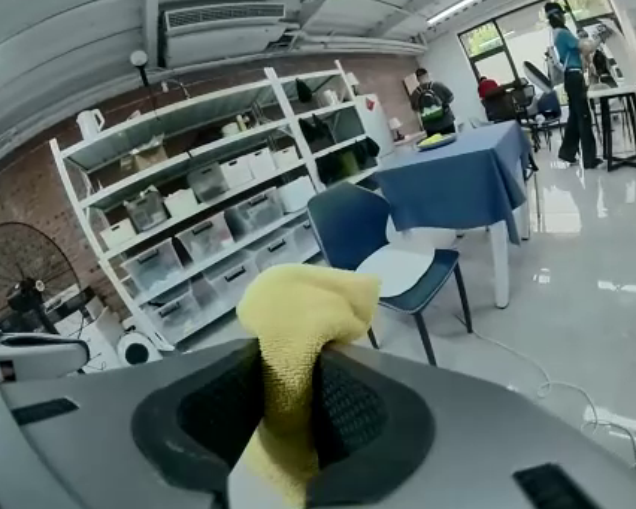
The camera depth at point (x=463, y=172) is 78.7 cm.
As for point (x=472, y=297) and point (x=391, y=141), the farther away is point (x=391, y=141).
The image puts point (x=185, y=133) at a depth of 185.0 cm.
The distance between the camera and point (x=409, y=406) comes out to 5.9 cm.
